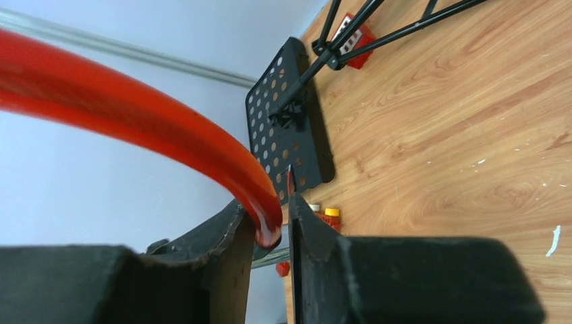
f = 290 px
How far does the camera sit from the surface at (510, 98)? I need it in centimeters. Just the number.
33.2
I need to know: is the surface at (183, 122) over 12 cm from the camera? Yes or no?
No
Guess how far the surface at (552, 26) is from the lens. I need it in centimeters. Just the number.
30.7
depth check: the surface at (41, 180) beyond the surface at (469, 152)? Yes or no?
Yes
